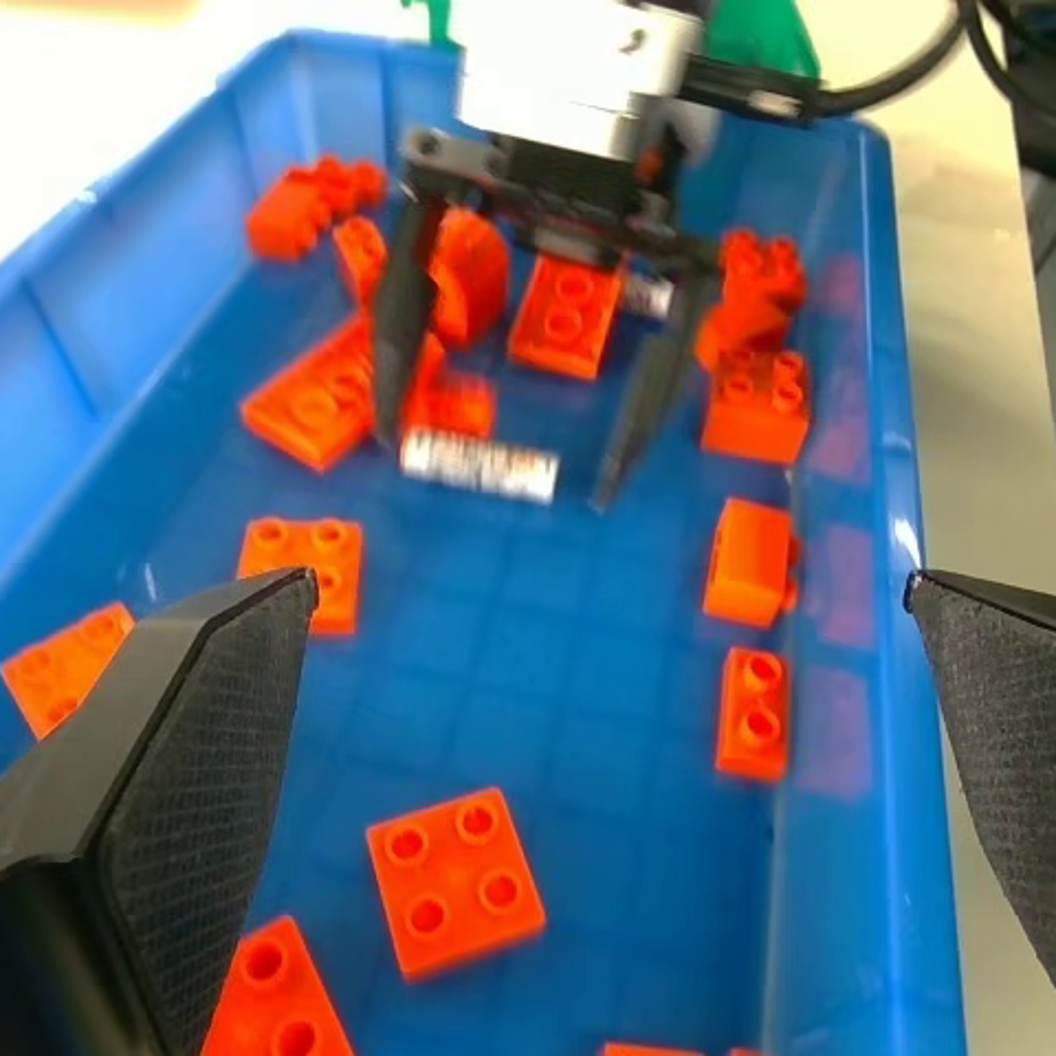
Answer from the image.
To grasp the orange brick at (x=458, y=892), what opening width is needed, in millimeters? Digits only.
29
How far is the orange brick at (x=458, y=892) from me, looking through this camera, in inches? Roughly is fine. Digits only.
7
